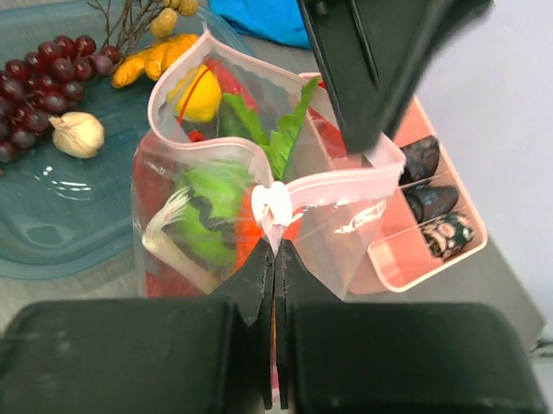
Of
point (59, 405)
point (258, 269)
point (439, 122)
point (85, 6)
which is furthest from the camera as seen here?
point (439, 122)

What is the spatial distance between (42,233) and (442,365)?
1.306 feet

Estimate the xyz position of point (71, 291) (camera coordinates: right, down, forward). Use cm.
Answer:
(-19.4, 8.0, 34.5)

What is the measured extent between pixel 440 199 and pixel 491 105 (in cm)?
21.9

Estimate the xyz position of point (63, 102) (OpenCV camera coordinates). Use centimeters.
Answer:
(-20.8, -10.2, 35.6)

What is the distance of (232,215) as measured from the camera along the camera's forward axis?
0.175 meters

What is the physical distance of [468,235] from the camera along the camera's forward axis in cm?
50.5

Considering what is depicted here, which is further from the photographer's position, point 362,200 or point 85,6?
point 85,6

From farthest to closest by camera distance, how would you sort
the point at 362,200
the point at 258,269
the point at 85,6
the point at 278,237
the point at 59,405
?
the point at 85,6
the point at 362,200
the point at 278,237
the point at 258,269
the point at 59,405

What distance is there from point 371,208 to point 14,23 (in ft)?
1.245

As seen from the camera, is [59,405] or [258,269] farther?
[258,269]

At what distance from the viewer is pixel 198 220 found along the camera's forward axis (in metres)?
0.190

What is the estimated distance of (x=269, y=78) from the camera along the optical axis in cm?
21.4

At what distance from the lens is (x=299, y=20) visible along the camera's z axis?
61.5 centimetres

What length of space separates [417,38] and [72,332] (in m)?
0.175

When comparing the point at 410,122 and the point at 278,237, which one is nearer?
the point at 278,237

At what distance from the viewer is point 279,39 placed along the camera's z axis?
59.2cm

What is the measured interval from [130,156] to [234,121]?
9.63 inches

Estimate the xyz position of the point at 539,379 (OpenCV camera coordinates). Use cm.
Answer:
(44.7, 29.3, 60.6)

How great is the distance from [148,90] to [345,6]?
345mm

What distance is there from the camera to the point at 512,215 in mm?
635

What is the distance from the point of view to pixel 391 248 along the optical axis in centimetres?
53.3

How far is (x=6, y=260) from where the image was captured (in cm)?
27.0
